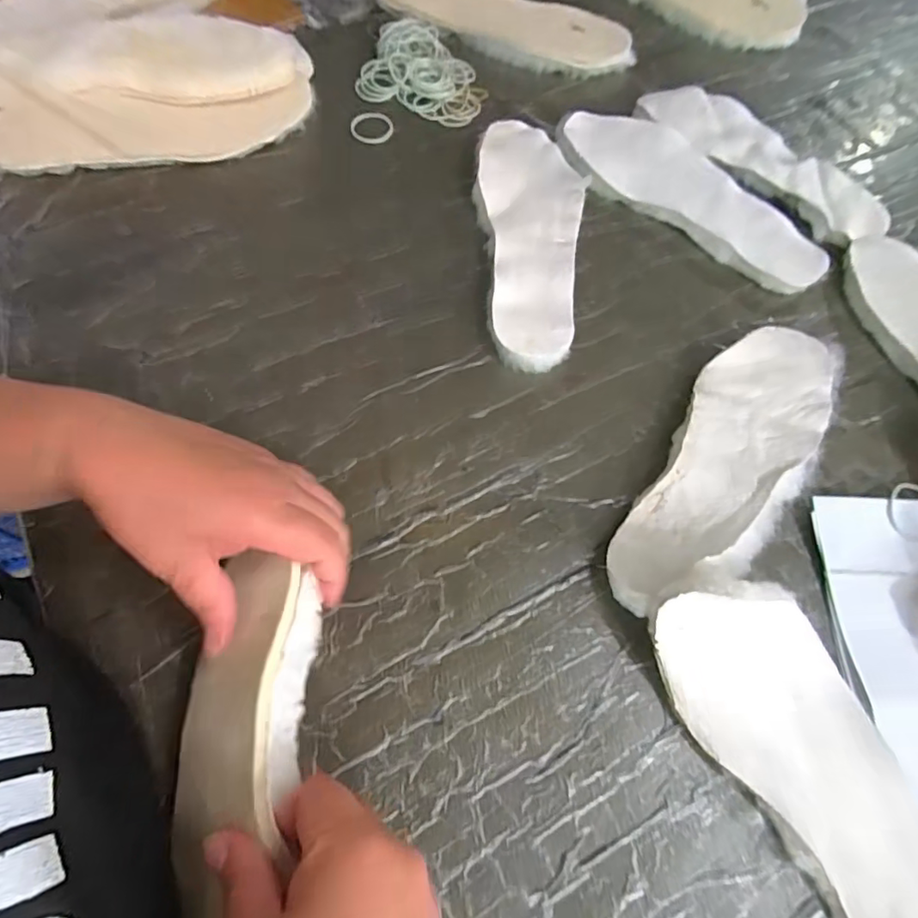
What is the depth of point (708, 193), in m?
0.495
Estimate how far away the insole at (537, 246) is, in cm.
47.1
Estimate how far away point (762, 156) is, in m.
0.528
